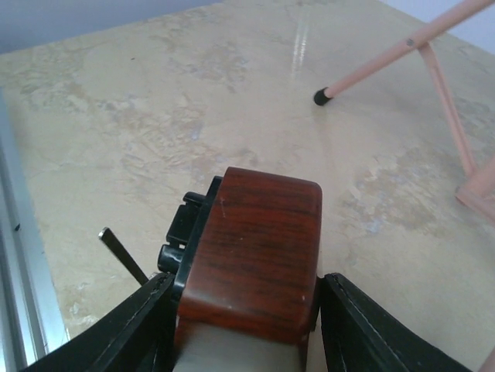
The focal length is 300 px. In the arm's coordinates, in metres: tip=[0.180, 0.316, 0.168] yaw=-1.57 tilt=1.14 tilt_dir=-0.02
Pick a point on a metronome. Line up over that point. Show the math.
Metronome: at (251, 248)
Going straight down, the gripper lands at: (249, 289)
Offset right in the image ≈ -0.001 m
Offset up in the image ≈ -0.003 m
Image right, in the arm's axes = (cos(yaw), sin(yaw)) = (cos(-1.57), sin(-1.57)) = (0.001, -1.000)
Image up, in the arm's axes = (-sin(yaw), cos(yaw)) = (1.000, 0.001)
Move = offset right × image right + offset up × image up = -0.001 × (0.001, -1.000) + (-0.003) × (1.000, 0.001) = (-0.003, 0.001) m
Goal = tip + move = (0.180, 0.316) + (-0.003, 0.001) = (0.177, 0.317) m
Distance to move = √((-0.003)² + 0.001²) = 0.003 m
Lined up to begin with (within 0.02 m)? 0.003 < 0.02, so yes
